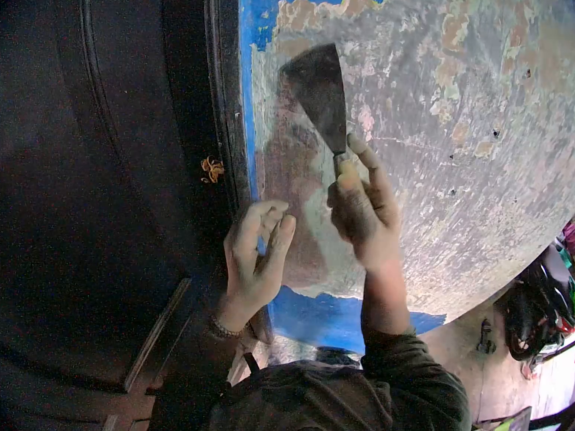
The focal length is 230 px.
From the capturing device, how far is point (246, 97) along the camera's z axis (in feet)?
0.820

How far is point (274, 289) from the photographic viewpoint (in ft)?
0.752

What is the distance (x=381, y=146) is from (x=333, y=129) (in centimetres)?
8.0

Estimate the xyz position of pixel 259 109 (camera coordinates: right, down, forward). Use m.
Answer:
(-0.037, -0.138, 0.273)

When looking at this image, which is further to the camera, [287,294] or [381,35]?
[287,294]

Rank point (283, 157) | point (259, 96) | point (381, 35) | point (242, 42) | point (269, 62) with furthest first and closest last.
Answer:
1. point (283, 157)
2. point (259, 96)
3. point (269, 62)
4. point (242, 42)
5. point (381, 35)

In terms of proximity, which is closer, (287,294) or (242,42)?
(242,42)

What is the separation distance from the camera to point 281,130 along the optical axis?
290 millimetres

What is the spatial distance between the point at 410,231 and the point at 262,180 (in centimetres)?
25.8

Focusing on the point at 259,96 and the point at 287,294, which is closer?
the point at 259,96

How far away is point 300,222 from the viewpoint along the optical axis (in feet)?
1.346

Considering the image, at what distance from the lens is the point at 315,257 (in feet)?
1.567

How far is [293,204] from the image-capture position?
1.254 feet

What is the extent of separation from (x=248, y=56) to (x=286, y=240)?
0.213 m

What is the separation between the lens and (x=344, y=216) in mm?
222

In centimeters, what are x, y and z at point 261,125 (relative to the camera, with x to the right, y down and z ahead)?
(-3.6, -12.1, 29.2)

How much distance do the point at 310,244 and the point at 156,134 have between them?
33.8cm

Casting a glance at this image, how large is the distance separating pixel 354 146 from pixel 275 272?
0.148 m

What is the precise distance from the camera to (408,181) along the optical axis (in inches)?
10.85

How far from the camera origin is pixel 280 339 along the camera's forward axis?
120.2cm

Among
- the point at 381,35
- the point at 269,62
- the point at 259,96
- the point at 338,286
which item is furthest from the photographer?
the point at 338,286

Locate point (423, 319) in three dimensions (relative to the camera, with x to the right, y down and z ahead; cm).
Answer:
(40.5, 31.7, 54.5)

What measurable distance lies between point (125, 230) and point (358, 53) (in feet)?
1.302
